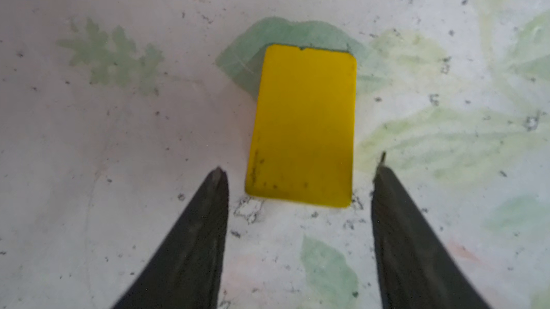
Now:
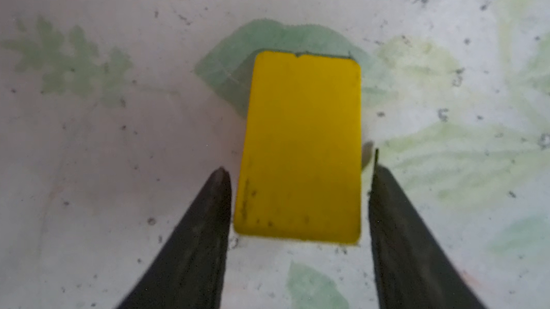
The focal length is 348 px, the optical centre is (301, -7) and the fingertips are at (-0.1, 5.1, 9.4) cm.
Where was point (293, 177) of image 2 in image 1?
[299, 148]
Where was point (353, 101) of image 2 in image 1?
[349, 89]
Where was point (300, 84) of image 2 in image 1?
[303, 74]
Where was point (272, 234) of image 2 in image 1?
[277, 195]
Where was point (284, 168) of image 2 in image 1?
[291, 141]
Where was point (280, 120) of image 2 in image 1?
[285, 104]
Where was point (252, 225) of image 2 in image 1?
[259, 187]
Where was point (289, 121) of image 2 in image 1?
[295, 102]
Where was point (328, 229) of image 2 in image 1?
[324, 193]
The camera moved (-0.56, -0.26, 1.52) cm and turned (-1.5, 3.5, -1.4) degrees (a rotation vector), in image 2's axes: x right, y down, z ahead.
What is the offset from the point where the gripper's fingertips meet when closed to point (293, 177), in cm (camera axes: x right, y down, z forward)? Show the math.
Match in image 1: (299, 148)
Lens distortion: small
Corrected for the turn = (299, 148) rotated by (1.5, -3.5, 1.4) degrees = (274, 137)
Disparity in y = 137 − 177 = -40 px
Pixels from centre = 137 − (-7) = 144 px
Depth = (focal length × move down − pixels from centre × move ahead) / disparity = (348 × (-0.26) − 144 × 1.52) / (-40) = (-90.48 − 218.88) / (-40) = -309.36 / (-40) = 7.7 cm
Right of the camera ≈ -0.2 cm
Down from the camera ≈ 3.8 cm
From the fingertips = (right, down, depth) − fingertips = (-0.2, 3.8, 7.7) − (-0.1, 5.1, 9.4) = (-0.1, -1.3, -1.7) cm
If I closed now, would that point be between the fingertips? no
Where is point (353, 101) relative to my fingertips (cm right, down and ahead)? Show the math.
Match in image 1: (349, 89)
Lens distortion: small
Corrected for the turn = (349, 89) rotated by (1.5, -3.5, 1.4) degrees = (325, 80)
Disparity in x = 325 − 353 = -28 px
Pixels from centre = 325 − 301 = 24 px
Depth = (focal length × move right − pixels from centre × move ahead) / disparity = (348 × (-0.56) − 24 × 1.52) / (-28) = (-194.88 − 36.48) / (-28) = -231.36 / (-28) = 8.3 cm
Right of the camera ≈ 1.2 cm
Down from the camera ≈ 2.4 cm
From the fingertips = (right, down, depth) − fingertips = (1.2, 2.4, 8.3) − (-0.1, 5.1, 9.4) = (1.3, -2.7, -1.1) cm
If I closed now, would that point be between the fingertips? no
